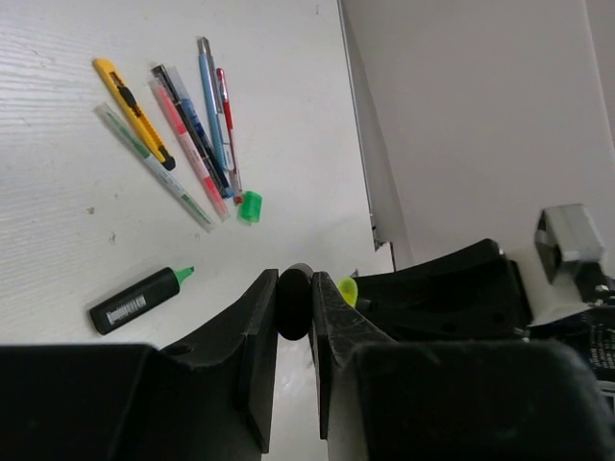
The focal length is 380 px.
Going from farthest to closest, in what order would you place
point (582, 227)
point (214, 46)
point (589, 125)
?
1. point (589, 125)
2. point (214, 46)
3. point (582, 227)

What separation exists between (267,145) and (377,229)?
459 mm

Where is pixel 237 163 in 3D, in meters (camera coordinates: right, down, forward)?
(-0.084, -0.084, 0.438)

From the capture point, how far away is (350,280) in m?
0.29

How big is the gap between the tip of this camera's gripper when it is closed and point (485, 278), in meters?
0.19

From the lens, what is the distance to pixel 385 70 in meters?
0.79

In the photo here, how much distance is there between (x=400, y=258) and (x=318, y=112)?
42.0 cm

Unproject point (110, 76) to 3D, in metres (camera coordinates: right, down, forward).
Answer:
(-0.164, -0.131, 0.306)

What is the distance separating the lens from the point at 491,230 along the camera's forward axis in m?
0.79

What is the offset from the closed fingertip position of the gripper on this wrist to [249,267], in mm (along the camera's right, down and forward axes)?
(-67, 21, 298)

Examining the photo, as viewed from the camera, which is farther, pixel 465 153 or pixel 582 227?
pixel 465 153

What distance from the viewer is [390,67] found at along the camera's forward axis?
786 millimetres

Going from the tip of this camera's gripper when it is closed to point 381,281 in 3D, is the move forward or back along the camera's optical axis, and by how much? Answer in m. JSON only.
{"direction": "forward", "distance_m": 0.144}

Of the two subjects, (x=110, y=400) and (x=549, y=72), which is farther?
(x=549, y=72)

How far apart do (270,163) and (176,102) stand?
162 mm

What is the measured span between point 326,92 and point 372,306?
459 millimetres

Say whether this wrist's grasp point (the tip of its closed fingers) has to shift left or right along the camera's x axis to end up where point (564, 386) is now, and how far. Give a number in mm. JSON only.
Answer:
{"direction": "right", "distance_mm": 28}

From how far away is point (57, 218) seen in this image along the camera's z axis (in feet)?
0.88

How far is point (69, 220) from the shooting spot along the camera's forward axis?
275 mm

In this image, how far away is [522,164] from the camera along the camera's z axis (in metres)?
0.73

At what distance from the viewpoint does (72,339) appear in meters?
0.27

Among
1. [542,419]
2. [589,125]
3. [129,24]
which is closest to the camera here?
[542,419]

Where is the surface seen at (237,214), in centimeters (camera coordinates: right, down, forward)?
(-8.4, -2.5, 43.6)

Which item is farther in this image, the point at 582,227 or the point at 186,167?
the point at 186,167

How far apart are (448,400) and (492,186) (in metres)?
0.83

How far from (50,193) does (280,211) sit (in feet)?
0.94

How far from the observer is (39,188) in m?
0.26
